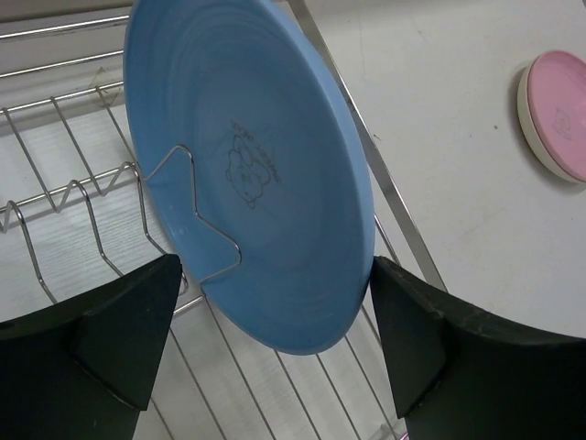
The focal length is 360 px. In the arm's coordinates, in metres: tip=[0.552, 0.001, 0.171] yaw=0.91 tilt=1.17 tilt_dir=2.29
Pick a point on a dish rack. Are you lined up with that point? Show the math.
Dish rack: pixel (224, 387)
Where the gripper would land if lowered vertically: (215, 282)
Offset right in the picture ≈ 0.022 m
Offset up in the picture ≈ -0.077 m
Picture right, in the arm's axes = (cos(yaw), sin(yaw)) = (cos(0.91), sin(0.91)) = (0.614, 0.790)
Picture up, in the arm's axes = (-sin(yaw), cos(yaw)) = (-0.790, 0.614)
Move = offset right × picture right + offset up × picture up = 0.022 × (0.614, 0.790) + (-0.077) × (-0.790, 0.614) = (0.074, -0.030) m
Goal = tip + move = (0.552, 0.001) + (0.074, -0.030) = (0.626, -0.029) m
Length of the move = √(0.074² + (-0.030)²) = 0.080 m
Lined up (within 0.02 m)? 0.080 ≥ 0.02, so no
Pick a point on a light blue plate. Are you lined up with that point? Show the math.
Light blue plate: pixel (226, 80)
Where the gripper would land if lowered vertically: (215, 282)
Offset right in the picture ≈ -0.022 m (measured in the arm's xy plane; from this camera angle, the point appears right of the landing spot)
Offset up in the picture ≈ 0.085 m
Picture right, in the arm's axes = (cos(yaw), sin(yaw)) = (cos(0.91), sin(0.91)) = (0.614, 0.790)
Picture up, in the arm's axes = (-sin(yaw), cos(yaw)) = (-0.790, 0.614)
Move = offset right × picture right + offset up × picture up = -0.022 × (0.614, 0.790) + 0.085 × (-0.790, 0.614) = (-0.081, 0.035) m
Goal = tip + move = (0.552, 0.001) + (-0.081, 0.035) = (0.471, 0.036) m
Length of the move = √((-0.081)² + 0.035²) = 0.088 m
Lined up (within 0.02 m)? 0.088 ≥ 0.02, so no
